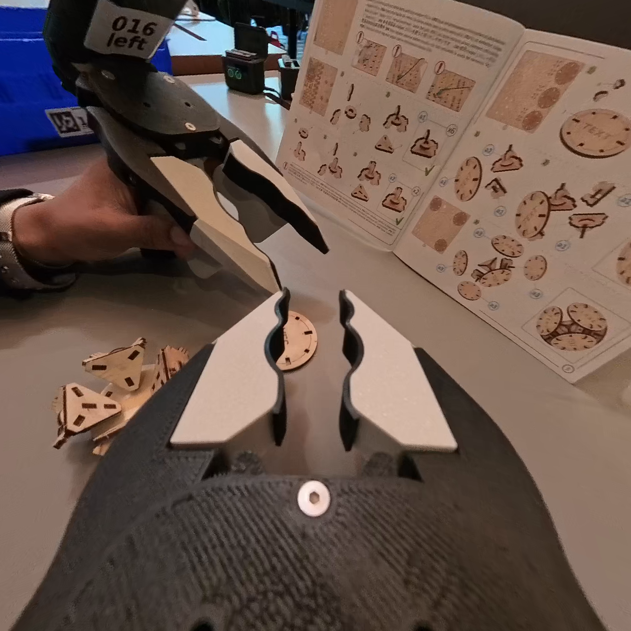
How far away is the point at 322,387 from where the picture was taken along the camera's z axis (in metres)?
0.182

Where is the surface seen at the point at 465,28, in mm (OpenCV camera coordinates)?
(104, -200, 184)

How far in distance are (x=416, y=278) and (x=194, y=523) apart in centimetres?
25.1

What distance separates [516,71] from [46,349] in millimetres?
374

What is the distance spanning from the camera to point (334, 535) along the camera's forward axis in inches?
1.78

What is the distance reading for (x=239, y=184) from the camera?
19.3 centimetres

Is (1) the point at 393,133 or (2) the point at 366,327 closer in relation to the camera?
(2) the point at 366,327

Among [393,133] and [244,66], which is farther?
[244,66]

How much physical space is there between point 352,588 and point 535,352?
0.785ft

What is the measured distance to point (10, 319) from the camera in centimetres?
19.5

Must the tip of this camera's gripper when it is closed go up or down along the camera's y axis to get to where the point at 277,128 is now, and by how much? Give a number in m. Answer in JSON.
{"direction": "up", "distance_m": 0.301}

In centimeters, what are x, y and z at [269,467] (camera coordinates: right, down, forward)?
(-2.6, 8.7, 15.1)

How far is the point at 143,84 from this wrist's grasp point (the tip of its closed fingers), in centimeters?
15.7

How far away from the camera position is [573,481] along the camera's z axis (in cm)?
15.9

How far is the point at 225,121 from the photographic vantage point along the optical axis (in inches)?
7.64

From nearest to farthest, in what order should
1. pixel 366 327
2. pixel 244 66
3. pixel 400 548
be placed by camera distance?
pixel 400 548 → pixel 366 327 → pixel 244 66

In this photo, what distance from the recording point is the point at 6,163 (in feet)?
1.041

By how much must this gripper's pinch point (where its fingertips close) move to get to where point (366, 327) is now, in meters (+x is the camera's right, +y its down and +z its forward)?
(0.020, 0.019, -0.050)

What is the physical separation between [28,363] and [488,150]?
1.175 feet

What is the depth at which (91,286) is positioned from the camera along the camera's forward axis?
8.62 inches

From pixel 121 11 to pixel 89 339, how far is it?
0.617 feet

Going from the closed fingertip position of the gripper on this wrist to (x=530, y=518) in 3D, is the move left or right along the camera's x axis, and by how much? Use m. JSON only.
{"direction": "right", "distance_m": 0.041}

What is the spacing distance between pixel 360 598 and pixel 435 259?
24.8 centimetres

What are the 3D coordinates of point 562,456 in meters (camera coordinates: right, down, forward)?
(0.156, 0.089, 0.167)

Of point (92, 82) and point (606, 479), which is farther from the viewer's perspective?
point (606, 479)

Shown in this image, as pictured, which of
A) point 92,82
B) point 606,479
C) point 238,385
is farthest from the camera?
point 606,479

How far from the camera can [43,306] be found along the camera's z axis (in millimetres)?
204
